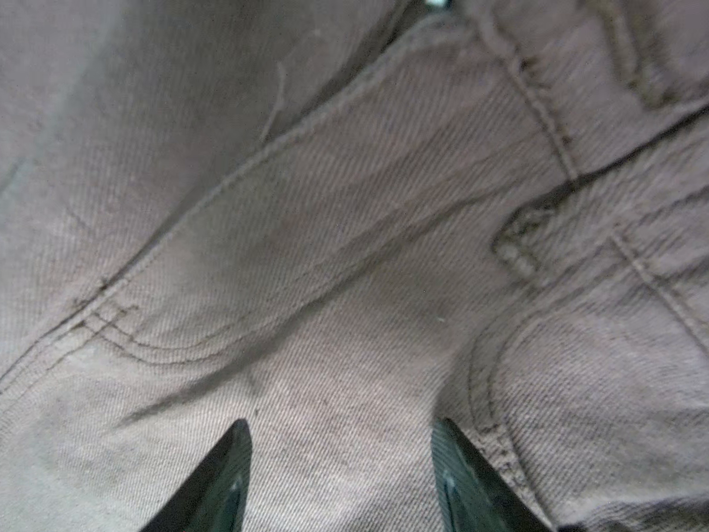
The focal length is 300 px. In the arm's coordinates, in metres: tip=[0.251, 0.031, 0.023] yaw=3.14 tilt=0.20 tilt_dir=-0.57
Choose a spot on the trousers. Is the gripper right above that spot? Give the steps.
Trousers: at (318, 232)
Where the gripper would land: (344, 394)
Gap right in the picture: about -0.008 m
Gap up in the picture: about 0.057 m
Picture right, in the arm's axes = (cos(yaw), sin(yaw)) = (cos(3.14), sin(3.14)) = (-1.000, 0.002)
Picture up, in the arm's axes = (-sin(yaw), cos(yaw)) = (-0.002, -1.000)
Move = gap right * picture right + gap up * picture up = -0.008 * (-1.000, 0.002) + 0.057 * (-0.002, -1.000) = (0.008, -0.057) m
Goal = tip + move = (0.251, 0.031) + (0.008, -0.057) = (0.259, -0.026) m
Distance to move = sqrt(0.008^2 + (-0.057)^2) = 0.058 m
Lined up (within 0.02 m)? 0.058 >= 0.02, so no
